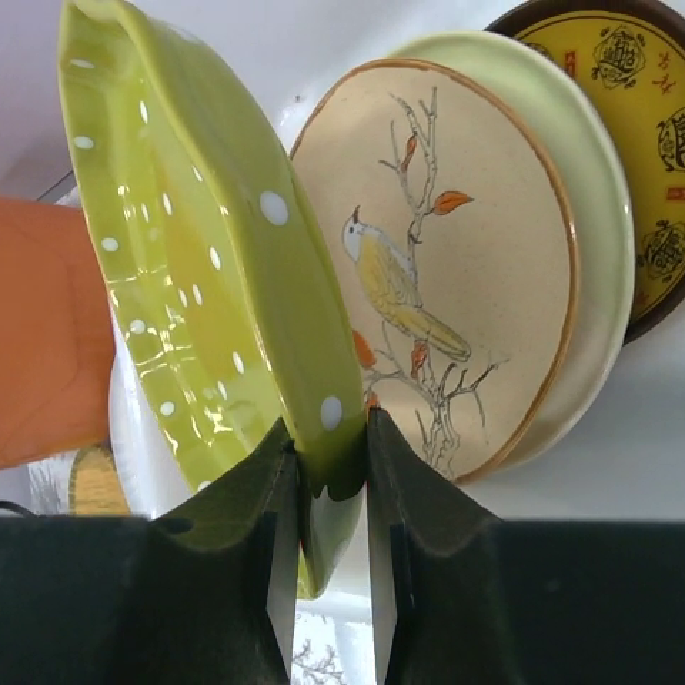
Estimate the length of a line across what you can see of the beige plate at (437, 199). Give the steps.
True size ~ 17.3 cm
Opposite edges: (394, 60), (510, 448)
Size in pixels = sqrt((510 - 394)**2 + (448 - 60)**2) = 405 px
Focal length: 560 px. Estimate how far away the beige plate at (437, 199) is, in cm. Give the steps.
Distance from the camera = focal length * true size / size in pixels = 560 * 17.3 / 405 = 23.9 cm
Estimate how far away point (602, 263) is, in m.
0.204
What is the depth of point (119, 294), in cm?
23.6
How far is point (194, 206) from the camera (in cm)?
18.8
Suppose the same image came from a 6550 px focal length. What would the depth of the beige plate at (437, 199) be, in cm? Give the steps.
Distance from the camera = focal length * true size / size in pixels = 6550 * 17.3 / 405 = 279.8 cm
